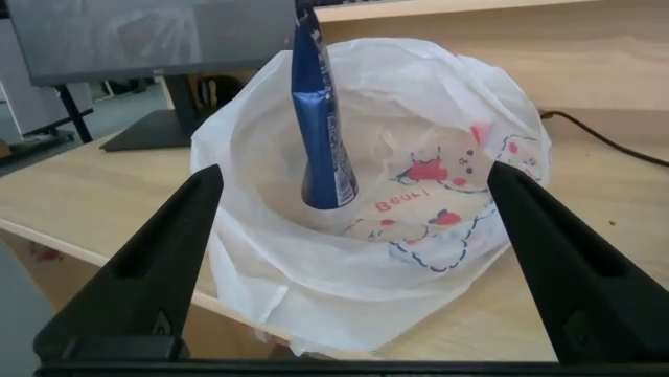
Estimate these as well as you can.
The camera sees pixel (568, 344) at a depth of 8 cm.
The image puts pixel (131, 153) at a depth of 57 cm.
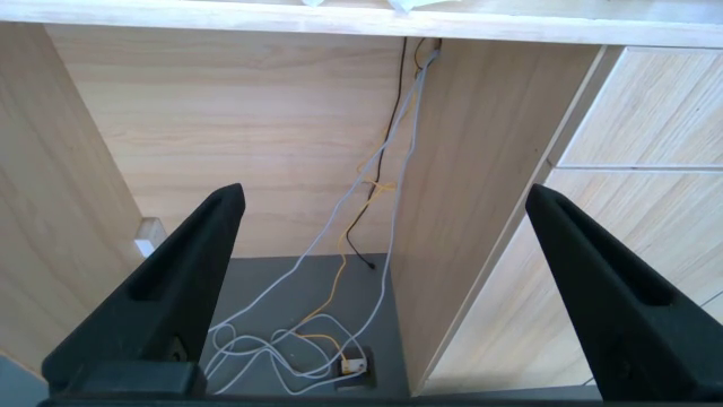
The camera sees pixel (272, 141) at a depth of 91 cm.
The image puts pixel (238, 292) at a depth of 112 cm.
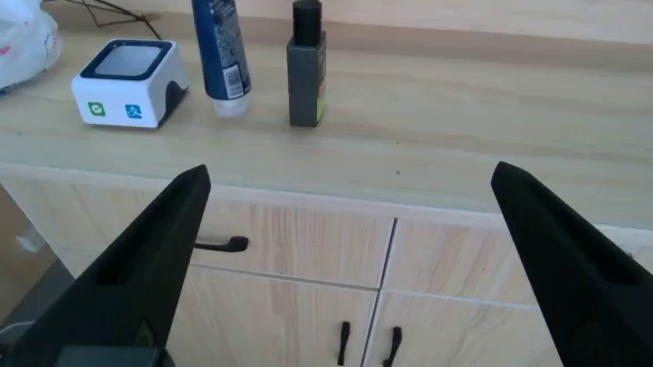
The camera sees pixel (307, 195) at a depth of 37 cm.
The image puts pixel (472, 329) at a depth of 50 cm.
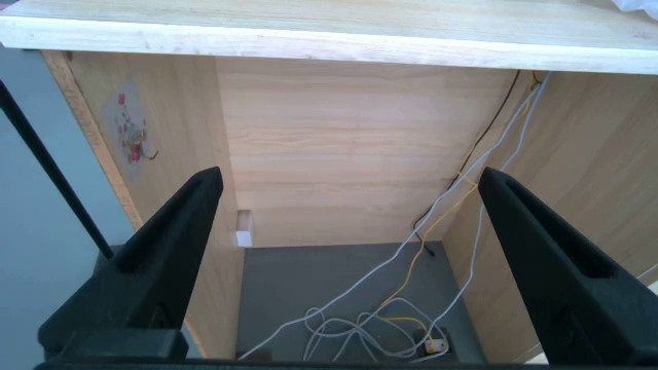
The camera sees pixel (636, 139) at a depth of 59 cm.
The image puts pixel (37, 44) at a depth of 19 cm.
